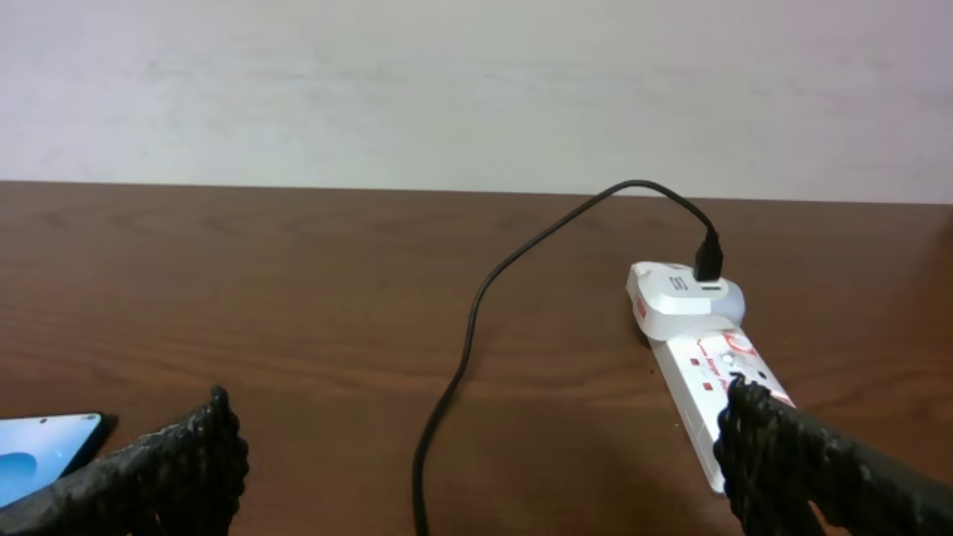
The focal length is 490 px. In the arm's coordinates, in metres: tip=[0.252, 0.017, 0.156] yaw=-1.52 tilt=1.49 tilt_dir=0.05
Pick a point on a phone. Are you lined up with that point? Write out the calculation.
Phone: at (51, 444)
Going straight down, the gripper lands: below the image
Error right in the image ≈ -0.250 m
Error up in the image ≈ 0.129 m
Image right, in the arm's axes = (cos(yaw), sin(yaw)) = (cos(-1.52), sin(-1.52)) = (0.051, -0.999)
Image up, in the arm's axes = (-sin(yaw), cos(yaw)) = (0.999, 0.051)
Move = error right × image right + error up × image up = -0.250 × (0.051, -0.999) + 0.129 × (0.999, 0.051) = (0.116, 0.256) m
New position = tip + move = (0.252, 0.017) + (0.116, 0.256) = (0.368, 0.273) m
Length of the move = √(0.116² + 0.256²) = 0.281 m
Lined up (within 0.02 m)? 0.281 ≥ 0.02, so no
